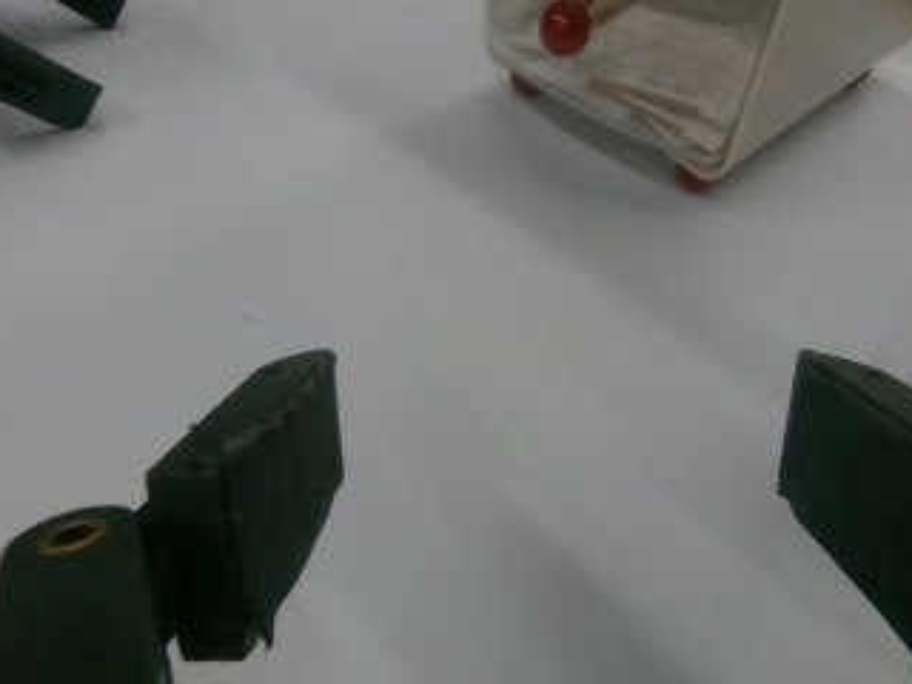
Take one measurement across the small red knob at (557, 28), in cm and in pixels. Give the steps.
Physical size ≈ 1.6 cm
Opposite edges: (540, 28), (588, 28)
Size in pixels = 588 − 540 = 48 px
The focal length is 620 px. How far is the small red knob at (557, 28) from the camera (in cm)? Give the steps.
Distance from the camera = focal length × physical size ÷ size in pixels = 620 × 1.6 ÷ 48 = 20.7 cm
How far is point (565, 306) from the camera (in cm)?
20.0
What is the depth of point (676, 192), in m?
0.24
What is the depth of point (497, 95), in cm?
28.0
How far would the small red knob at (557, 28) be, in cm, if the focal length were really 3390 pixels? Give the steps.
Distance from the camera = focal length × physical size ÷ size in pixels = 3390 × 1.6 ÷ 48 = 113.0 cm
